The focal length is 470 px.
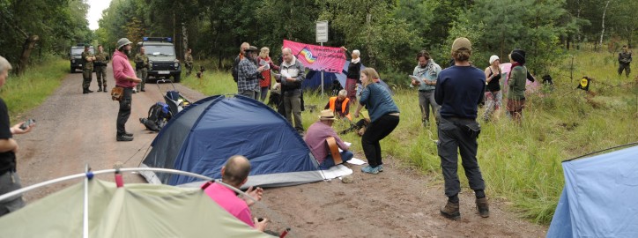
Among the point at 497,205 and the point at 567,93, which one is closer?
the point at 497,205

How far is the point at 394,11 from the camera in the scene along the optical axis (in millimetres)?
20188

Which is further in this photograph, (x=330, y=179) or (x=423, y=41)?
(x=423, y=41)

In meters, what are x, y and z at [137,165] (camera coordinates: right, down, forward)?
(-2.60, 0.66, 6.77)

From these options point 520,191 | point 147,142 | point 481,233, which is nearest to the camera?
point 481,233

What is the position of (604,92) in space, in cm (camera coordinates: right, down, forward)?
(834, -76, 1386)

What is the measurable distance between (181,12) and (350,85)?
21.0 m

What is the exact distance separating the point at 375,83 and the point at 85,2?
85139mm

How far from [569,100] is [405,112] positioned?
3.81 meters

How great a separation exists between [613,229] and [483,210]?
1.76m

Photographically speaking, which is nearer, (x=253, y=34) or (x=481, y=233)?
(x=481, y=233)

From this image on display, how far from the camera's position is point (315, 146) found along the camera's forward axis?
261 inches

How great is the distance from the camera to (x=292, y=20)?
73.7 feet

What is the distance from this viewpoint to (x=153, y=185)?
8.56 feet

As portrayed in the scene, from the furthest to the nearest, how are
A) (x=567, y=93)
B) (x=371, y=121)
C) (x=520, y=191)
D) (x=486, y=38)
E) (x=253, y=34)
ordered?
(x=253, y=34) → (x=486, y=38) → (x=567, y=93) → (x=371, y=121) → (x=520, y=191)

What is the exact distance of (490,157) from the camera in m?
6.50

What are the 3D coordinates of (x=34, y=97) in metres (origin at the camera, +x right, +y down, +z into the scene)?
(-8.66, -0.66, 14.45)

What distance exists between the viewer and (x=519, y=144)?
23.7 ft

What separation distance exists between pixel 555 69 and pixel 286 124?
1457 cm

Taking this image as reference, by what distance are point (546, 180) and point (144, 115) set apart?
902 cm

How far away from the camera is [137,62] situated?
52.4 ft

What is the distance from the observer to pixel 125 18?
5950cm

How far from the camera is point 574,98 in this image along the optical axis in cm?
1084
